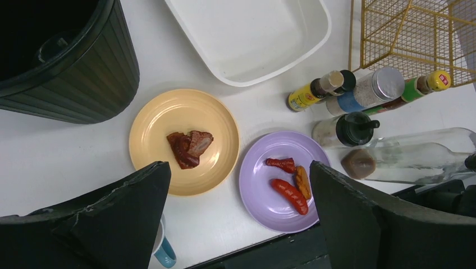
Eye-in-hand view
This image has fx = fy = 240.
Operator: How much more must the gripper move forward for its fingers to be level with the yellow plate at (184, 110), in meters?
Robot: Approx. 0.259 m.
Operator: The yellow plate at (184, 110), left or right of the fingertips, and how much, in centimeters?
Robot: Left: 11.0 cm.
